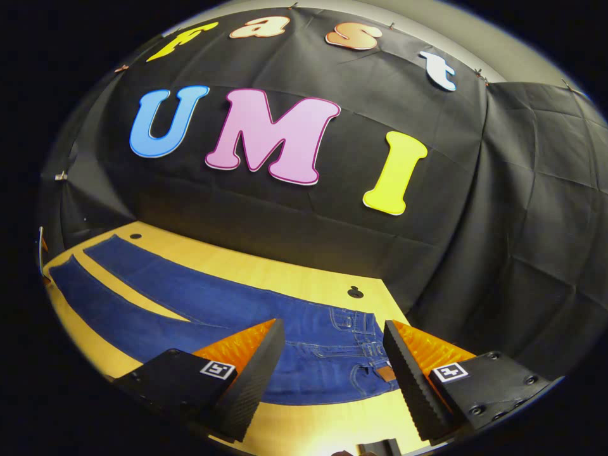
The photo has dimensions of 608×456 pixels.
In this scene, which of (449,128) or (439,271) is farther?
(439,271)

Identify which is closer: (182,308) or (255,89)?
(182,308)

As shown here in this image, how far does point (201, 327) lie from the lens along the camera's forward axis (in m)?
0.29

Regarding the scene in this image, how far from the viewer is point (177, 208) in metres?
0.58

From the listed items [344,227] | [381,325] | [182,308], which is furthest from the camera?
[344,227]

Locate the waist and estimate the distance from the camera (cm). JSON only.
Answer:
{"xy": [357, 335], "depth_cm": 37.9}

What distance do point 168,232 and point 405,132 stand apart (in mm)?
891

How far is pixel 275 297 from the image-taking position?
464 mm

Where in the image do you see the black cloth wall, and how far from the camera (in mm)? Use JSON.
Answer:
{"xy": [496, 208], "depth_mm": 508}

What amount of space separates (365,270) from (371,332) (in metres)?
0.32

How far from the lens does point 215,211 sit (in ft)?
1.94

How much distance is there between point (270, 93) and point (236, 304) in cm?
63.7

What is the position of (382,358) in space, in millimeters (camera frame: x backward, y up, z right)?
(-302, -298, 146)

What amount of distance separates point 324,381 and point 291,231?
0.47 meters

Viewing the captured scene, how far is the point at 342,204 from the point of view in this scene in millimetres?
590

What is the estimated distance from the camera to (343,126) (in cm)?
50.2

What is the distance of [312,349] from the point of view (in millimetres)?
313

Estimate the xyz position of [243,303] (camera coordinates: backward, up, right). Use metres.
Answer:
(-0.406, -0.186, -0.139)

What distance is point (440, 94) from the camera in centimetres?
47.3
